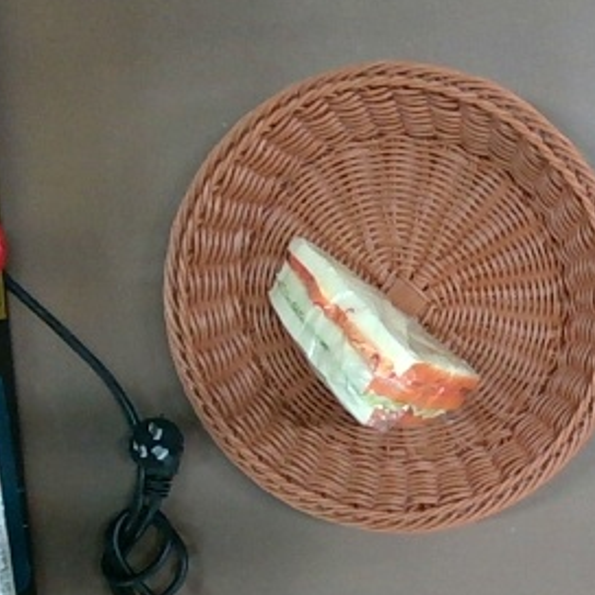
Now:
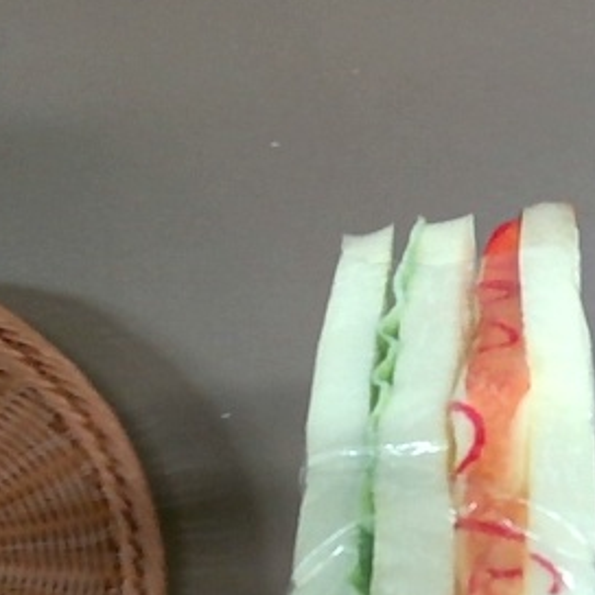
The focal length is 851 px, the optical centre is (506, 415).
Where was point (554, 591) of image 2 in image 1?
moved
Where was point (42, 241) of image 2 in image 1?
[513, 56]
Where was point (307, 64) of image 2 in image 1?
out of view
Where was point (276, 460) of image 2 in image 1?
out of view
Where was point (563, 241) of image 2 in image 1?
moved
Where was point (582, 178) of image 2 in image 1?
out of view
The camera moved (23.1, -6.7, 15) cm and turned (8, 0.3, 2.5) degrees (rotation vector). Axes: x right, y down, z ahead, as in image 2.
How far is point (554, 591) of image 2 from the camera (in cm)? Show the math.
Same point in image 1: it moved, so can't triangulate
Depth: about 12.3 cm
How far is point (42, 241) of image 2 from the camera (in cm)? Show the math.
Same point in image 1: (513, 56)
Lens distortion: small
Corrected for the turn = (513, 56) rotated by (-8, -0.3, -2.5) degrees = (496, 189)
Disparity in x = 496 - 42 = 454 px
Pixels from centre = 496 - 506 = -10 px
Depth = (focal length * move right - pixels from centre * move ahead) / disparity = (851 * 23.1 - (-10) * 15) / 454 = (19658.1 - (-150)) / 454 = 19808.1 / 454 = 43.6 cm
